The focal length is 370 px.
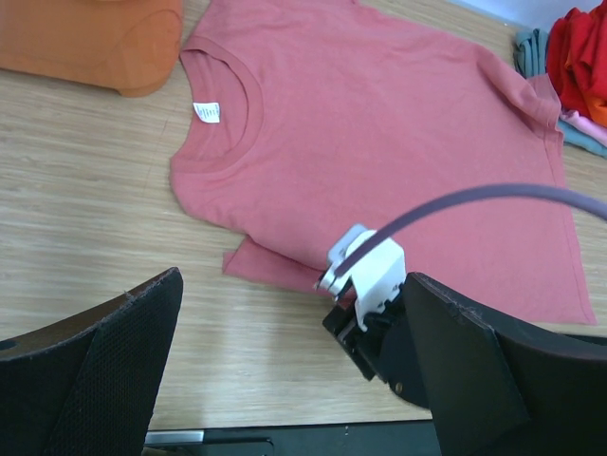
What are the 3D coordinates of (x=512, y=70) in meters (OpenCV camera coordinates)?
(0.357, -0.273, 0.632)

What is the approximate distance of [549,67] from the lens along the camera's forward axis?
2.151ft

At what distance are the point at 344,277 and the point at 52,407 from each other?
0.222 meters

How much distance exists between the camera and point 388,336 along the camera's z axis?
0.242 metres

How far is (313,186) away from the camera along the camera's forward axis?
1.574 ft

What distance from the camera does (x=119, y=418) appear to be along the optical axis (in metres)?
0.095

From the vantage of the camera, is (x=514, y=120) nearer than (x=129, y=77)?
No

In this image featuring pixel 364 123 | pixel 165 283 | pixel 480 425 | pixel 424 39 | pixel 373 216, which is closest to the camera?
pixel 480 425

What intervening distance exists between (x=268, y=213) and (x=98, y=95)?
0.772 ft

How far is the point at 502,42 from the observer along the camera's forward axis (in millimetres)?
709

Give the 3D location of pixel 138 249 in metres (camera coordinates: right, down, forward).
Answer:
(-0.174, 0.020, 0.390)

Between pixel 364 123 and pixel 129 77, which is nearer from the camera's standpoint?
pixel 129 77

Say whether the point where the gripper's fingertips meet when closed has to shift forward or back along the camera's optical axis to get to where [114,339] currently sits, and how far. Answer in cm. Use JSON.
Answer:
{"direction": "back", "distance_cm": 5.7}

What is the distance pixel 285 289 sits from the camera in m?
0.431

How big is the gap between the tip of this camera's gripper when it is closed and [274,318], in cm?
28.1

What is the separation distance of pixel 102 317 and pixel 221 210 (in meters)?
0.342

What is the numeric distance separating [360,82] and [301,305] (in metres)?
0.343

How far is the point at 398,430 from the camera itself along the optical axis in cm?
42.7

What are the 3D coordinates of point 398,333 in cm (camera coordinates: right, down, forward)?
(6.0, 6.6, 23.8)

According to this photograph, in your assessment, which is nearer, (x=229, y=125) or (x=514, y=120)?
(x=229, y=125)

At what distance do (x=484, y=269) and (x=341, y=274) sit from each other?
0.350m

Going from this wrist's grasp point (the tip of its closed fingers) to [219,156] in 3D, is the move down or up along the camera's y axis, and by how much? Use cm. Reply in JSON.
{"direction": "up", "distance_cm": 10.7}

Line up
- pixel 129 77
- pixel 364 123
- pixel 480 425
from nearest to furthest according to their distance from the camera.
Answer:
pixel 480 425 < pixel 129 77 < pixel 364 123

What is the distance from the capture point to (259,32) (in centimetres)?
51.8

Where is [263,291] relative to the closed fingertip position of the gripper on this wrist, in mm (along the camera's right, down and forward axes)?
(-43, 51, 272)

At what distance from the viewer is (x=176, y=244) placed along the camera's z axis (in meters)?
0.404

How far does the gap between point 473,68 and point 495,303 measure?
1.340 feet
